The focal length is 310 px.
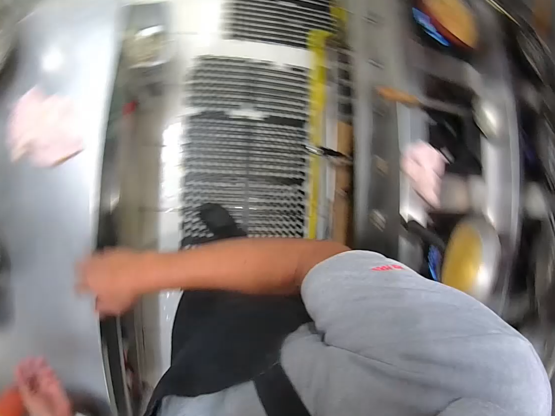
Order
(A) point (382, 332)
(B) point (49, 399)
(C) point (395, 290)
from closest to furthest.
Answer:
1. (A) point (382, 332)
2. (C) point (395, 290)
3. (B) point (49, 399)

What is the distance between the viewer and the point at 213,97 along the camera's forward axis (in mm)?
1327

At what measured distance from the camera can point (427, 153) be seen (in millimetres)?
720

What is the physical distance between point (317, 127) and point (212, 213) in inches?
24.75

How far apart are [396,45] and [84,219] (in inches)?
35.58

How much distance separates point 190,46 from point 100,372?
1360mm

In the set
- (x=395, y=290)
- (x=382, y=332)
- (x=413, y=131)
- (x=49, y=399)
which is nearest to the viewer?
(x=382, y=332)

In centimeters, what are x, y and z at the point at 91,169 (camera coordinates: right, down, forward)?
(-34.2, -6.9, 48.6)

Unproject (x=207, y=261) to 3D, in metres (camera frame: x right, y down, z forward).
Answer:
(-0.088, 0.069, 0.379)

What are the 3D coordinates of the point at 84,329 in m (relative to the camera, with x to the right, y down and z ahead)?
(-0.391, 0.259, 0.505)

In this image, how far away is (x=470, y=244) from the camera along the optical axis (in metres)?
0.72

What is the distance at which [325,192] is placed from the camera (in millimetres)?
1394

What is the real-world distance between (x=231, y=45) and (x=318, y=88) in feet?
1.55

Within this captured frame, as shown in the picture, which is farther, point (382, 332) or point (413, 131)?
point (413, 131)

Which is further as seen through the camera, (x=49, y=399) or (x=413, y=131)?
(x=413, y=131)

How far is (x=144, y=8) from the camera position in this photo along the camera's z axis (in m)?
0.71

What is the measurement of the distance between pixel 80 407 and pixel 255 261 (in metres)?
0.58

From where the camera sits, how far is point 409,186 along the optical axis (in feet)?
2.38

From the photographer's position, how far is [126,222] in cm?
97.1

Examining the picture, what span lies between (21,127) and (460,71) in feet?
3.97

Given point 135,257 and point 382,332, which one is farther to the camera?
point 135,257

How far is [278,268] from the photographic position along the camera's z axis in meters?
0.36

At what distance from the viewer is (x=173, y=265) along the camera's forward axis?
38.1 cm
